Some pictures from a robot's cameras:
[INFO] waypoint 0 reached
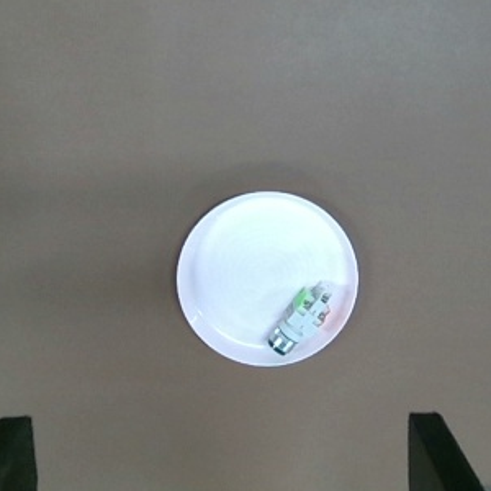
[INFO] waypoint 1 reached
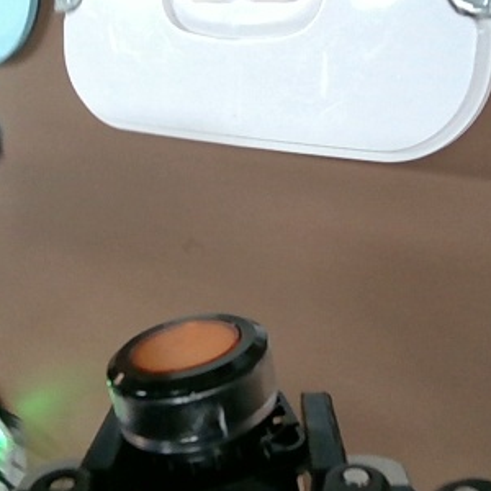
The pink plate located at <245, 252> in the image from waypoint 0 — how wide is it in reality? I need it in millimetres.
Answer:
~181 mm
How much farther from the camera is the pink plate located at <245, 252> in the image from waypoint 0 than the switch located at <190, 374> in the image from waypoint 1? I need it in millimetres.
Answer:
529 mm
